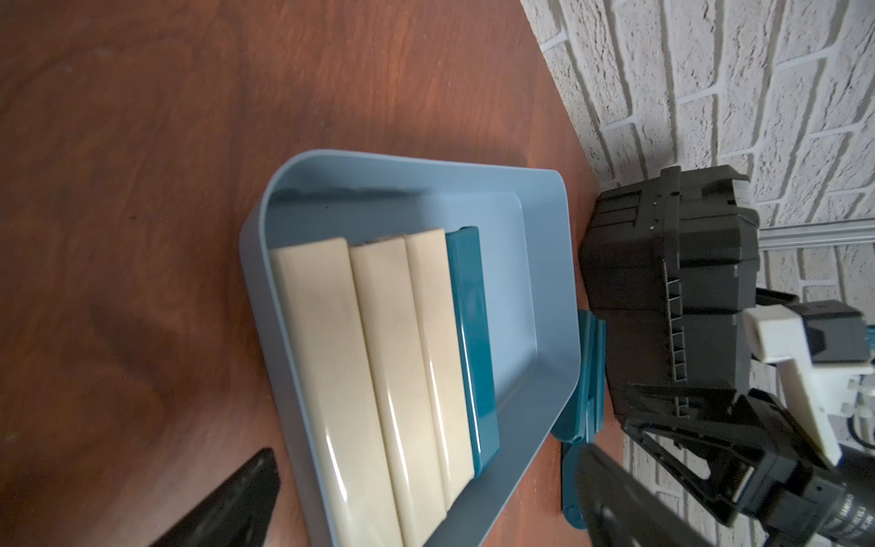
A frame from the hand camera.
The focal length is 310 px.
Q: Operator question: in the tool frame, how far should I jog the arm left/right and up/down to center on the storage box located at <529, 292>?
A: The alignment correction needed for the storage box located at <529, 292> in the gripper frame is 10 cm right and 6 cm down.
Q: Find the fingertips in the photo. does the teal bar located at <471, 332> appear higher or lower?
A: In the photo, the teal bar located at <471, 332> appears higher than the fingertips.
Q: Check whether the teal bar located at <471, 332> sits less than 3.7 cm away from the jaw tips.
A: No
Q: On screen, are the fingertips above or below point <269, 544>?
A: In the picture, the fingertips are above point <269, 544>.
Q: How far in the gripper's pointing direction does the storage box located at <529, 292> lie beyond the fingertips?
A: Approximately 21 cm.
